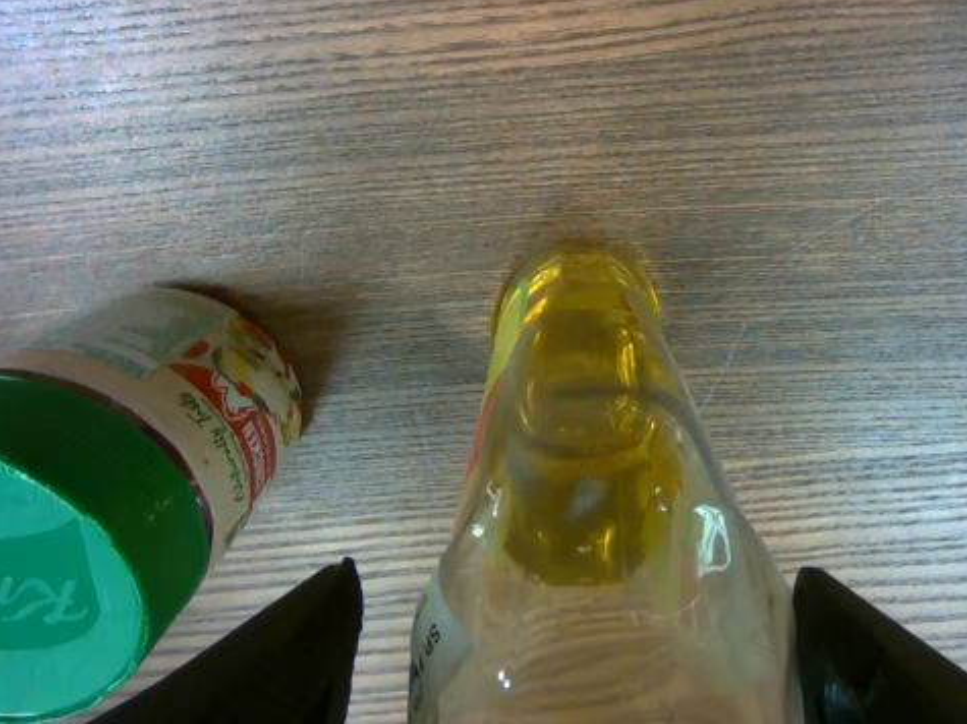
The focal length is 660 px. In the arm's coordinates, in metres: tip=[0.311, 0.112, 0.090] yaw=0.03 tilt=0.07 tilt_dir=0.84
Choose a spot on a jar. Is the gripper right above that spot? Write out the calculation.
Jar: at (112, 432)
Where the gripper would land: (559, 345)
Error right in the picture ≈ -0.086 m
Error up in the picture ≈ 0.009 m (as if seen from straight overhead; perspective puts the point's pixel below the landing spot)
Picture right, in the arm's axes = (cos(yaw), sin(yaw)) = (cos(0.03), sin(0.03)) = (1.000, 0.030)
Picture up, in the arm's axes = (-sin(yaw), cos(yaw)) = (-0.030, 1.000)
Move = error right × picture right + error up × picture up = -0.086 × (1.000, 0.030) + 0.009 × (-0.030, 1.000) = (-0.086, 0.006) m
New position = tip + move = (0.311, 0.112) + (-0.086, 0.006) = (0.225, 0.118) m
Distance to move = √((-0.086)² + 0.006²) = 0.086 m
Lined up (within 0.02 m)? 0.086 ≥ 0.02, so no
